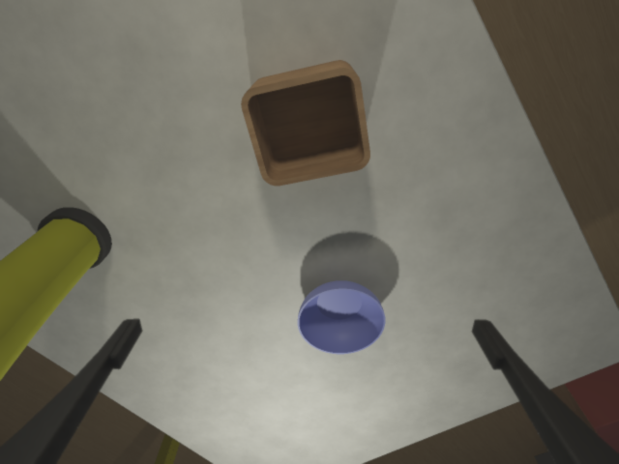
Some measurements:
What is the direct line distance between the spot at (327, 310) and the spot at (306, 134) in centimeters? 28 centimetres
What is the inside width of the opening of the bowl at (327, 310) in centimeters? 12 centimetres
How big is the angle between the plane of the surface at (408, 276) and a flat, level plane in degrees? 0 degrees
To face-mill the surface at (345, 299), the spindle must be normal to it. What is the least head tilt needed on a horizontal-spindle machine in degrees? 90 degrees
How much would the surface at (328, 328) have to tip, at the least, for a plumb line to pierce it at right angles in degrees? 44 degrees
